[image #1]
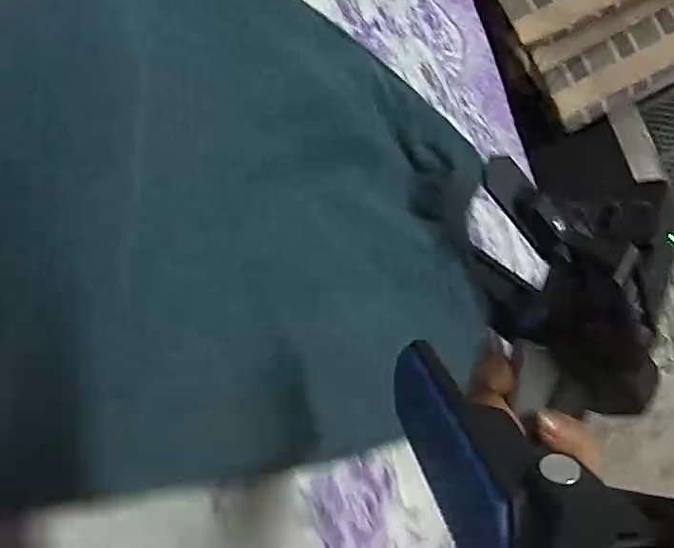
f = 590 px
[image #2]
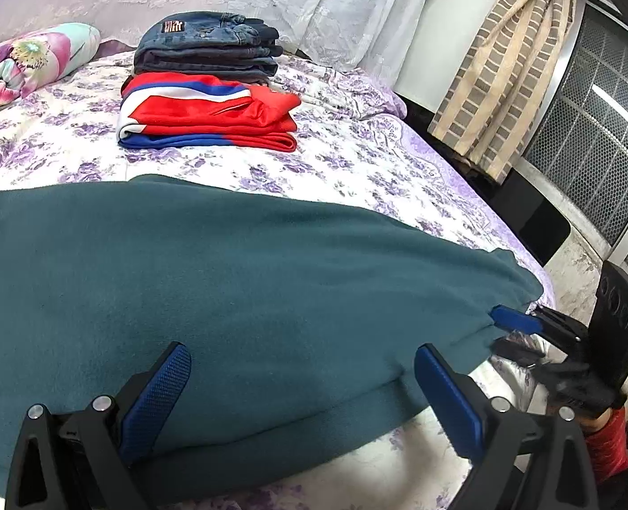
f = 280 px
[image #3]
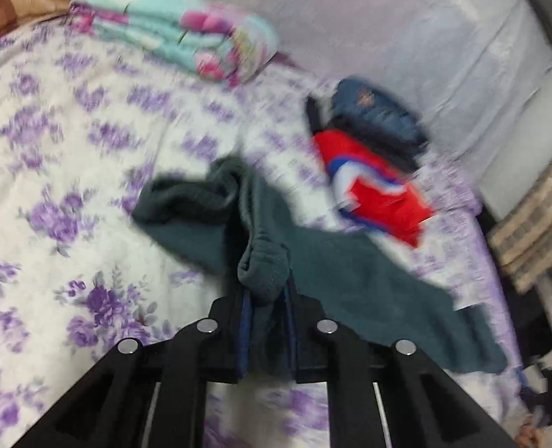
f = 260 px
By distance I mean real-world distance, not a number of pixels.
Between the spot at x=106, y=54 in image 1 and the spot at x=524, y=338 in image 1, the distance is 27.6 centimeters.
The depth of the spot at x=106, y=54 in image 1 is 11.0 centimeters.
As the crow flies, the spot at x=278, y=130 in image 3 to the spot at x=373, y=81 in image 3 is 53.6 centimeters.
